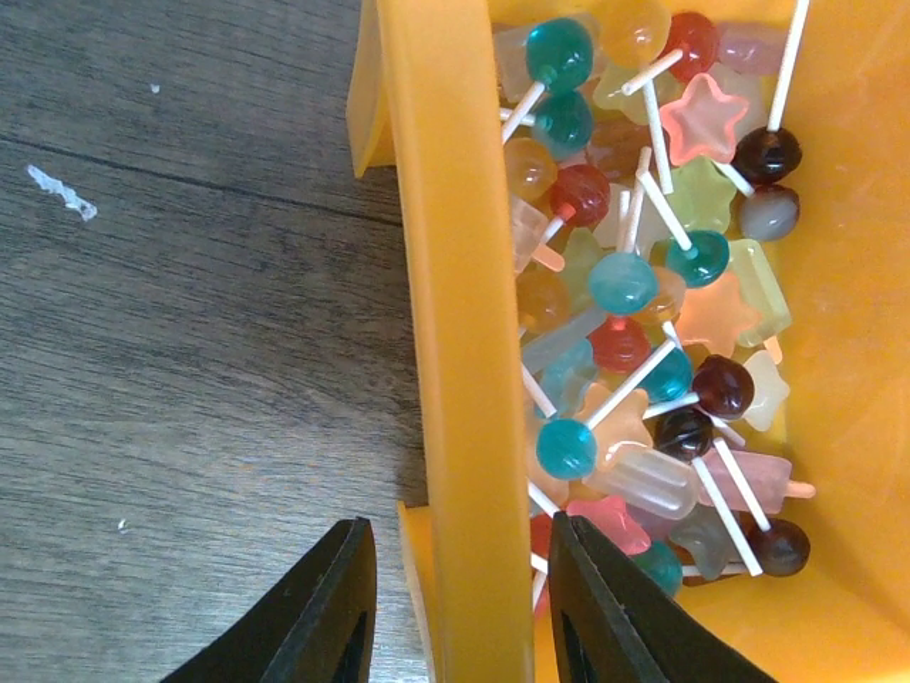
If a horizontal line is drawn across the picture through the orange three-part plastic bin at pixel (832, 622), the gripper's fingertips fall above it.
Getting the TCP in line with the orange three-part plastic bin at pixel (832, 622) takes 8.8 cm right and 4.3 cm down.
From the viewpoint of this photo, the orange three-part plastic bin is 13.1 cm away.
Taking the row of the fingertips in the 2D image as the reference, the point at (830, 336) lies above it.
